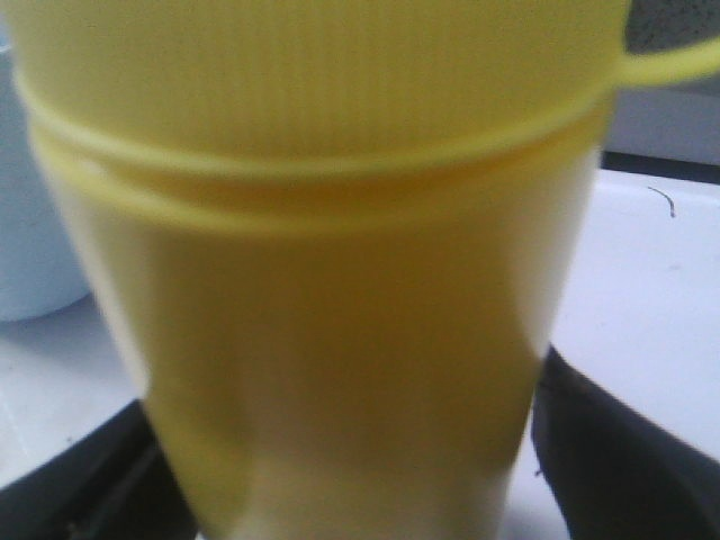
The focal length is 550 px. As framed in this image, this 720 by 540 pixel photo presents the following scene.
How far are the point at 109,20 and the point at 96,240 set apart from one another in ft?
0.20

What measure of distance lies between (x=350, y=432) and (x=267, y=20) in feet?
0.35

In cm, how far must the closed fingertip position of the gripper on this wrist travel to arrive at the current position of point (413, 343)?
1.6

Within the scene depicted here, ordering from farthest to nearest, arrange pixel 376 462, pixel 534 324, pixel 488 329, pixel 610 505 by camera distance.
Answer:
pixel 534 324, pixel 488 329, pixel 376 462, pixel 610 505

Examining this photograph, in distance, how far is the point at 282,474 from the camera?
0.10 metres

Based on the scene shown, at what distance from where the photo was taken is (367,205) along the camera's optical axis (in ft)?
0.50

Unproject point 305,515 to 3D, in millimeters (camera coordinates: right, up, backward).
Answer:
(-10, -48, -104)

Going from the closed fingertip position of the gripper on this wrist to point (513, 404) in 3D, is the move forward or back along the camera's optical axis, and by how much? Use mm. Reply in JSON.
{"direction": "forward", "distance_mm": 28}

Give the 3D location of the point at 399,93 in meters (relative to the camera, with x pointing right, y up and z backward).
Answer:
(0.014, 0.051, -0.173)

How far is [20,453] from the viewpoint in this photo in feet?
0.49

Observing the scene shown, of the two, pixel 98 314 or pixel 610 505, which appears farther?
pixel 98 314

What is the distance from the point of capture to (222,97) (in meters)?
0.15

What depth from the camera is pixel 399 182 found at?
17.7 centimetres

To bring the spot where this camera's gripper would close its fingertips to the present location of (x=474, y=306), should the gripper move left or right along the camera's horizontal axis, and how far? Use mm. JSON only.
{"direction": "right", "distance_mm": 27}

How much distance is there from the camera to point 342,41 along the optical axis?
15.3cm

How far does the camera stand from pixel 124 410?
0.312ft

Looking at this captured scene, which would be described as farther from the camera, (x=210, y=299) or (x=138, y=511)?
(x=210, y=299)

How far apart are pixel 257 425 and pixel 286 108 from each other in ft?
0.30

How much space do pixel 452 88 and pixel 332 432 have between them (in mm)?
142

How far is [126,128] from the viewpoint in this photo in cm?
15.8

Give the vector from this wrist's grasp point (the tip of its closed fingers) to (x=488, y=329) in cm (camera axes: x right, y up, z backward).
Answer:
(3.1, 1.3, -2.7)

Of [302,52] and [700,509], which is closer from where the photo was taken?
[700,509]

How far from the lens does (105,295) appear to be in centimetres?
19.0

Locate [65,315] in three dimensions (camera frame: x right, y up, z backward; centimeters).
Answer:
(-9.7, -1.9, -18.6)

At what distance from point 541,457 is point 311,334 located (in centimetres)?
5.2

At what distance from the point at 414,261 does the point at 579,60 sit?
0.20 m

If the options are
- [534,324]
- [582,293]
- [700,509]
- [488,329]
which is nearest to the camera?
[700,509]
